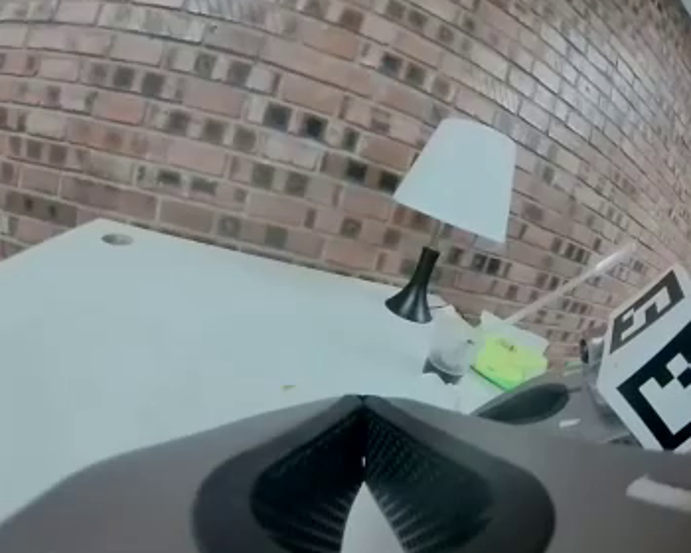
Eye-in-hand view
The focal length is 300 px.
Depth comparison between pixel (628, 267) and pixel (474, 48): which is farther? pixel (628, 267)
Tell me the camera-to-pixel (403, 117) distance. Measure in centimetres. 57.8 centimetres
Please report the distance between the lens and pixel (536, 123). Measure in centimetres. 64.2 centimetres
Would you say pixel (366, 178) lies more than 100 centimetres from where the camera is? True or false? false
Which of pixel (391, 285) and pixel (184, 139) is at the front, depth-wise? pixel (184, 139)
